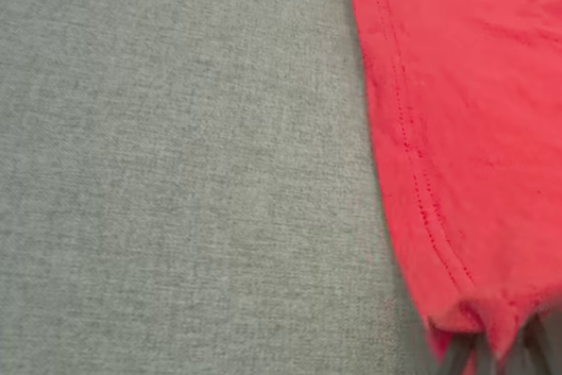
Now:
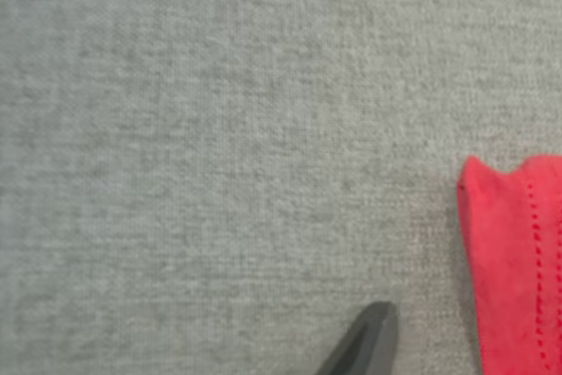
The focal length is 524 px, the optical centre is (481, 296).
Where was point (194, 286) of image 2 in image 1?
out of view
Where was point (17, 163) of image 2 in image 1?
out of view
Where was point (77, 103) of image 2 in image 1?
out of view
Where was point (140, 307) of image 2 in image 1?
out of view
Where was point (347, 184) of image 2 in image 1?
out of view
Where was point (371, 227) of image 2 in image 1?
out of view
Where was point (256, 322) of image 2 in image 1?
out of view
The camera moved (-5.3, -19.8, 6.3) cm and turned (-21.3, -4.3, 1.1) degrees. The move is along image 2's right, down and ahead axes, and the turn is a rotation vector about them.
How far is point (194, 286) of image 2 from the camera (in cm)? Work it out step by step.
Match in image 1: out of view, so can't triangulate
Depth by eye ≈ 8.7 cm
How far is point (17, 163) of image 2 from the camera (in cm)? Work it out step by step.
Match in image 1: out of view, so can't triangulate
Depth by eye ≈ 8.4 cm
